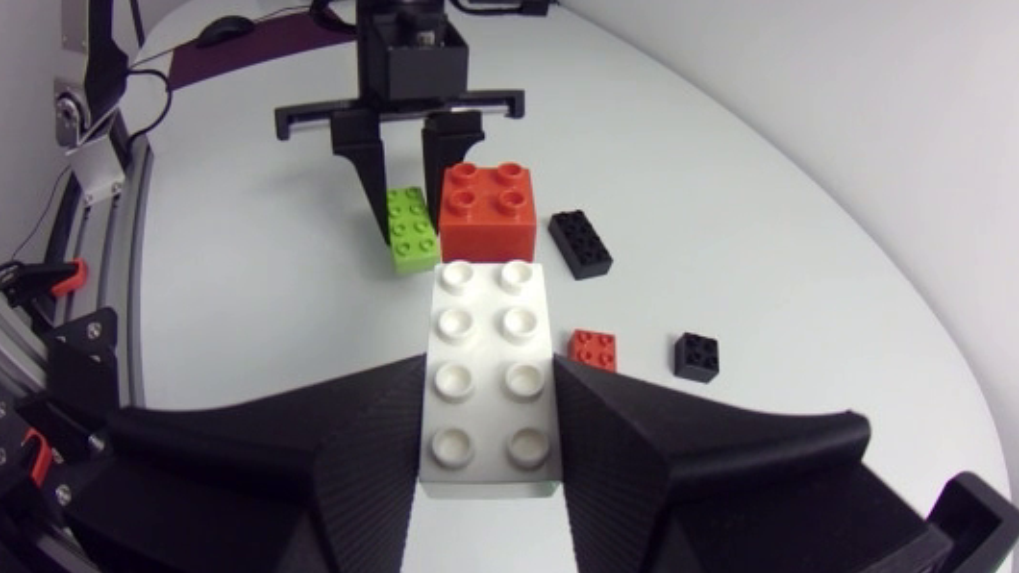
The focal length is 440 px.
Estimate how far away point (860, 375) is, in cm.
32.0
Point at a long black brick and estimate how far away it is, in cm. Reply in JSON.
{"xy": [581, 239], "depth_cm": 36.7}
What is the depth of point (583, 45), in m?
0.767
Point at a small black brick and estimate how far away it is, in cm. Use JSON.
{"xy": [696, 354], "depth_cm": 30.2}
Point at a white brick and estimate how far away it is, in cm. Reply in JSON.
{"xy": [491, 379], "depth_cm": 10.6}
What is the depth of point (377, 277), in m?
0.341
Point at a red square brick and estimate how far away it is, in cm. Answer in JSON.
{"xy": [489, 214], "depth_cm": 15.0}
